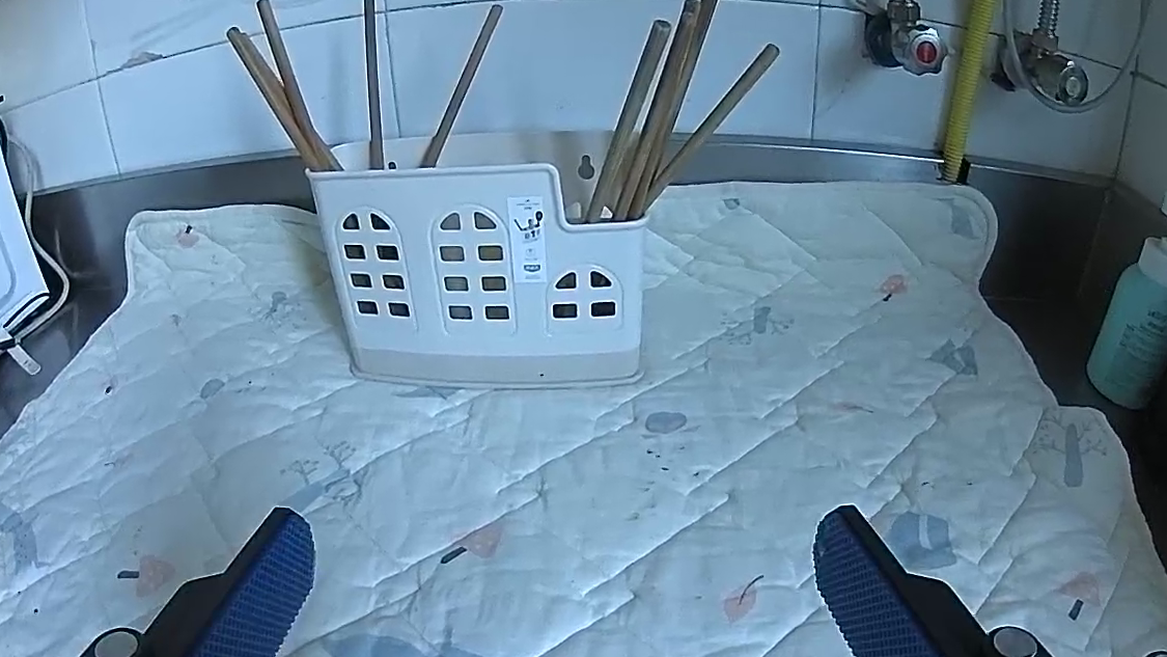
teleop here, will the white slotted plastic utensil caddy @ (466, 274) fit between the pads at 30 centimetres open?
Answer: yes
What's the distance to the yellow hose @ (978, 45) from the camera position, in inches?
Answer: 14.8 inches
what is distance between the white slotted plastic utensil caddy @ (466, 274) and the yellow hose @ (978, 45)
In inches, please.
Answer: 16.5 inches
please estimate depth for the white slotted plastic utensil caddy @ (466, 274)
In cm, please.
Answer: 35.9 centimetres
